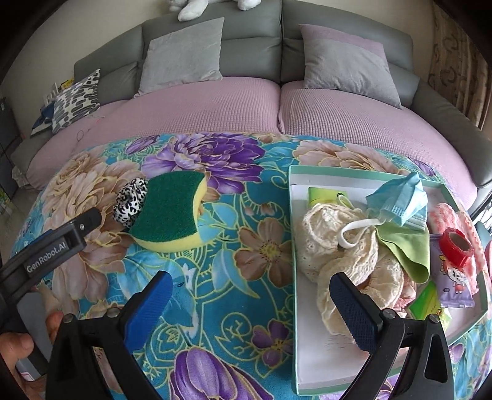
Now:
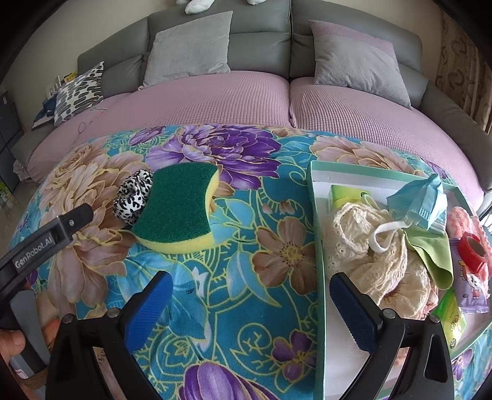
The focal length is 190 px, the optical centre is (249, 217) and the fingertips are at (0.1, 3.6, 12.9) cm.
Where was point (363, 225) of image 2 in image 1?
[331, 223]
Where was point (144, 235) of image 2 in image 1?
[140, 236]
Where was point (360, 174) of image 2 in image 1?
[339, 175]
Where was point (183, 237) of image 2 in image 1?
[173, 237]
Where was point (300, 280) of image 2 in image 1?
[278, 274]
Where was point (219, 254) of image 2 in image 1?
[205, 251]
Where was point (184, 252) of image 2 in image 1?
[175, 250]
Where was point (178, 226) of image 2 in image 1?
[169, 227]
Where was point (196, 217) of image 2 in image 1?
[184, 219]
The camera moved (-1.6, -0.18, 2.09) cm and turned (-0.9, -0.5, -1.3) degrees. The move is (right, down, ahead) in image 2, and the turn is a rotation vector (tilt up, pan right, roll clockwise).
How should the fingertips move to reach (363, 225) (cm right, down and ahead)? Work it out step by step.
Same point in image 1: (331, 223)
Lens distortion: too large to triangulate
Depth ≈ 11.9 cm
Right of the camera ≈ 8.2 cm
Down from the camera ≈ 0.6 cm
Offset = (right, down, depth) − fingertips = (8.2, 0.6, 11.9) − (0.1, 3.6, 12.9) = (8.1, -3.0, -1.0) cm
Between the fingers? no
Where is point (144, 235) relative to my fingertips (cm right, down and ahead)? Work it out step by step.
Same point in image 1: (140, 236)
Lens distortion: too large to triangulate
Depth ≈ 14.5 cm
Right of the camera ≈ -9.1 cm
Down from the camera ≈ 1.6 cm
Offset = (right, down, depth) − fingertips = (-9.1, 1.6, 14.5) − (0.1, 3.6, 12.9) = (-9.2, -2.0, 1.6) cm
Between the fingers? no
